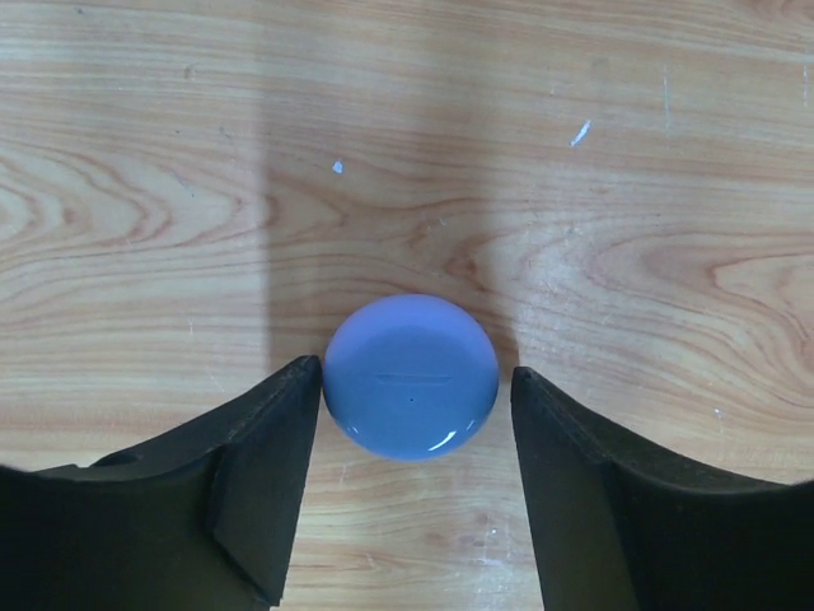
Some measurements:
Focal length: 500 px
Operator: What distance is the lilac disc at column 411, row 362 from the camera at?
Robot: Approx. 130 millimetres.
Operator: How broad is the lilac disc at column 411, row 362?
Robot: Approx. 47 millimetres.
